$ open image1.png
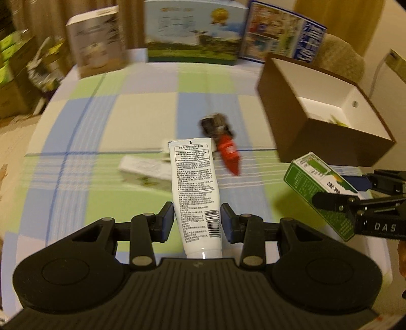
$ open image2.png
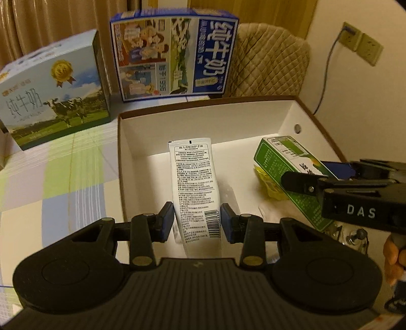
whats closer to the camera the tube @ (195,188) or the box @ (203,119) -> the tube
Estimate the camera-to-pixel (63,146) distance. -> about 36.0cm
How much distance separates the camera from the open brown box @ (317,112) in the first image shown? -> about 46.4cm
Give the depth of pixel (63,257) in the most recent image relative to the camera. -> about 5.1cm
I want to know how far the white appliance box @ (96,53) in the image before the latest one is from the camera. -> about 40.0cm
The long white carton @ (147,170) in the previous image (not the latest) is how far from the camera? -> about 26.6cm
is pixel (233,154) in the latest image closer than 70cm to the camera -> yep
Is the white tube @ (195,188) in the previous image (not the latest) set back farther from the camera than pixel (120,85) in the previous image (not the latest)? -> nope
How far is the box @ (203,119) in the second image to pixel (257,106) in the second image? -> about 10.8cm
